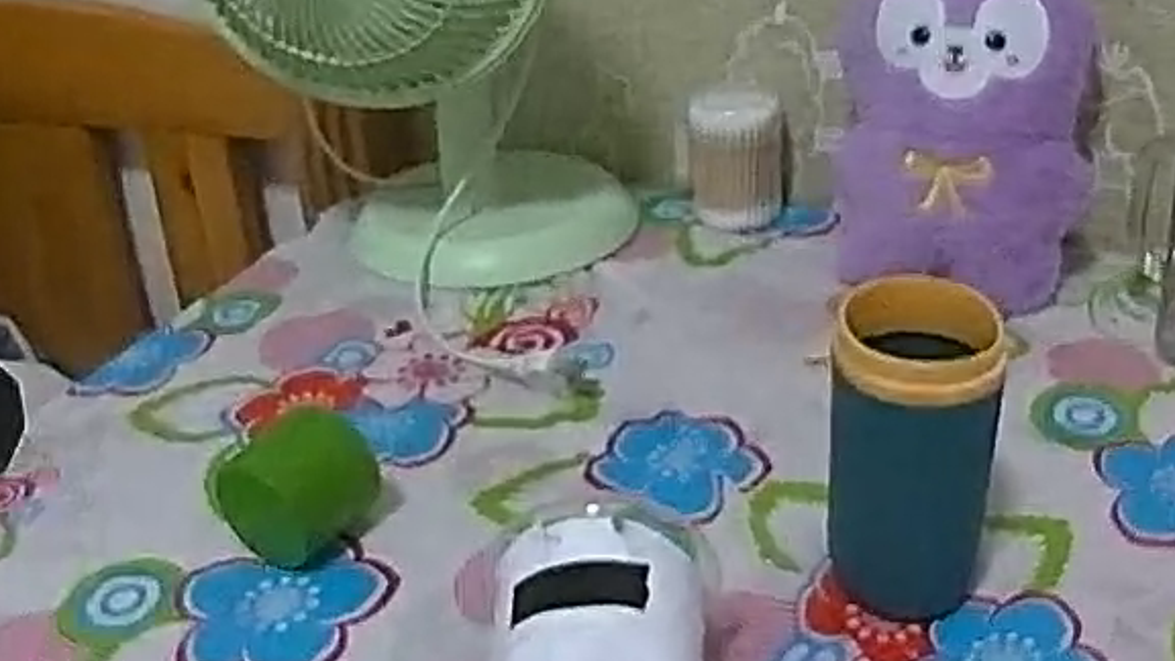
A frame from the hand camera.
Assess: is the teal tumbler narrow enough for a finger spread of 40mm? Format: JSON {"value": false}
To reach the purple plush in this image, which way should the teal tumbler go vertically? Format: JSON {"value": "up"}
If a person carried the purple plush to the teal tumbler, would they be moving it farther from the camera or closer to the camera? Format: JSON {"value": "closer"}
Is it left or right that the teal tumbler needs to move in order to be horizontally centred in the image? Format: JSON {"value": "left"}
